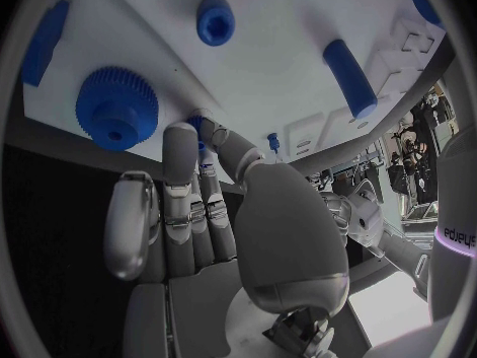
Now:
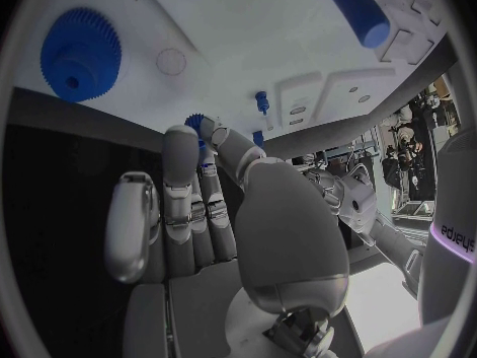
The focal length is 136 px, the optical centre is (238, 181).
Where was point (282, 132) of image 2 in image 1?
[289, 160]
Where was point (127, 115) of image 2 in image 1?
[154, 155]
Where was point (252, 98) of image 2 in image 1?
[265, 139]
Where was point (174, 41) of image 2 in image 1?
[204, 102]
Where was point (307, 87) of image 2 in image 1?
[311, 126]
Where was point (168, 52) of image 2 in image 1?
[198, 110]
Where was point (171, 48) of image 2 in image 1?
[201, 108]
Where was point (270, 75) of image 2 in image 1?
[281, 121]
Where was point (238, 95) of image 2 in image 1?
[253, 138]
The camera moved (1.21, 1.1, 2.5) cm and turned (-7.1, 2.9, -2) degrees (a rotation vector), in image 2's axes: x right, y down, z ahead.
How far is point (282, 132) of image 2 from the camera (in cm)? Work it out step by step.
Same point in image 1: (289, 160)
Lens distortion: too large to triangulate
Estimated depth ≈ 26.9 cm
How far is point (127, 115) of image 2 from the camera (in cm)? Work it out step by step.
Same point in image 1: (154, 155)
Lens distortion: too large to triangulate
Estimated depth ≈ 11.0 cm
